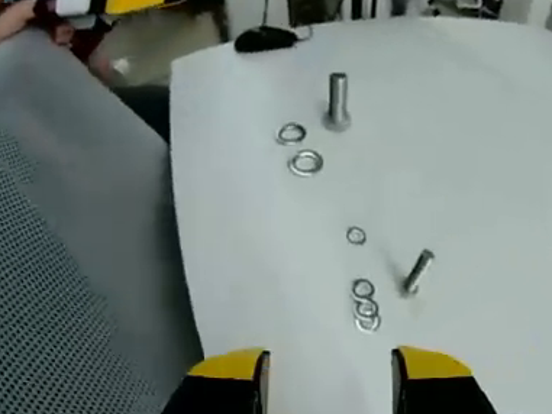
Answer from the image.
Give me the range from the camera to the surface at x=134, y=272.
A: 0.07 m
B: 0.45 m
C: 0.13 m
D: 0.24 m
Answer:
D
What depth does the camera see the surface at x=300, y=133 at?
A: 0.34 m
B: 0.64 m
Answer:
A
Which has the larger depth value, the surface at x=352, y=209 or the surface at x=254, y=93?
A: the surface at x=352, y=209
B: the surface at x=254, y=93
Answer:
B
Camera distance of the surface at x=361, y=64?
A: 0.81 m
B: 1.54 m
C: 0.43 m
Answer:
C
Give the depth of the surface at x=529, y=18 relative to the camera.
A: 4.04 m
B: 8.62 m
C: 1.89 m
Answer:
C
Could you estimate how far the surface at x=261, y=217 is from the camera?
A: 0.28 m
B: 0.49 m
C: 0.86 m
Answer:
A
